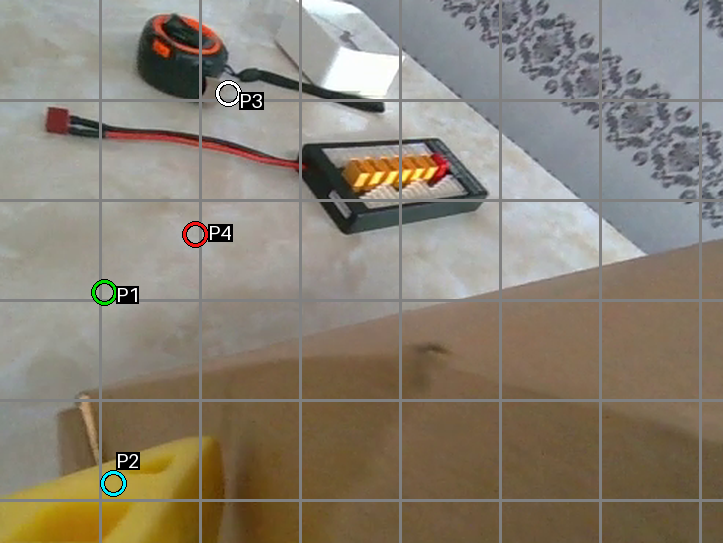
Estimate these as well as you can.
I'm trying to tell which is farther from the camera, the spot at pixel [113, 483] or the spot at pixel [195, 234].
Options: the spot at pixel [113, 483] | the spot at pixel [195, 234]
the spot at pixel [195, 234]
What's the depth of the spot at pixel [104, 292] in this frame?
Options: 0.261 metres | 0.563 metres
0.261 metres
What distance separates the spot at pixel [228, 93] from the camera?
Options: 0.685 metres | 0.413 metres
0.413 metres
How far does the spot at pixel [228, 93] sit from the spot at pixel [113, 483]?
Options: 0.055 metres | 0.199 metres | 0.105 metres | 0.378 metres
0.378 metres
